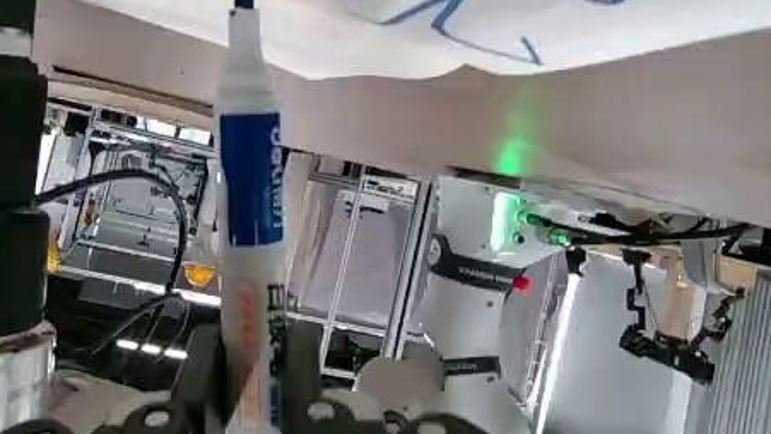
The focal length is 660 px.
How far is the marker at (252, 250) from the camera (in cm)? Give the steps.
Actual size ≈ 1.2 cm
Edge pixels: (223, 251), (282, 250)
Size in pixels = √((282 − 223)² + (251 − 250)²) = 59 px
Distance from the camera = focal length × actual size ÷ size in pixels = 660 × 1.2 ÷ 59 = 13.4 cm
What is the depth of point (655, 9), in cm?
15.0
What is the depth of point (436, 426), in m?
0.102
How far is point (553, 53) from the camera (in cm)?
19.6
